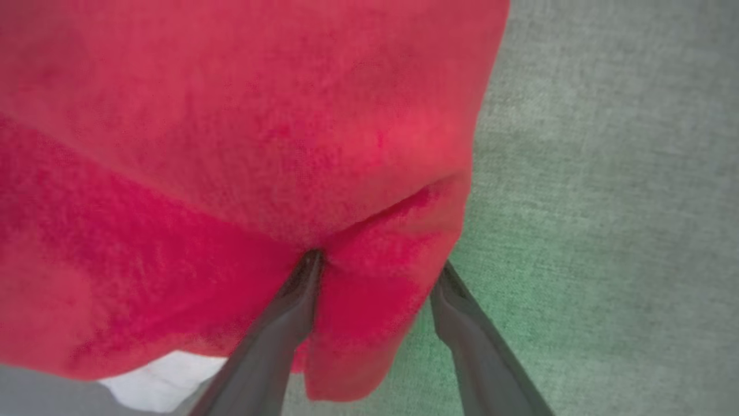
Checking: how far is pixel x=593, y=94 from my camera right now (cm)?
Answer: Pixel x=593, y=94 sits about 7.9 centimetres away.
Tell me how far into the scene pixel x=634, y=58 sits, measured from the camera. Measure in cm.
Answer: 7.7 centimetres or so.
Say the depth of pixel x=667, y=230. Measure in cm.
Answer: Pixel x=667, y=230 sits about 8.4 centimetres away.
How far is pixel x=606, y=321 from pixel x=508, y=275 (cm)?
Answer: Around 3.7 centimetres, point to point.
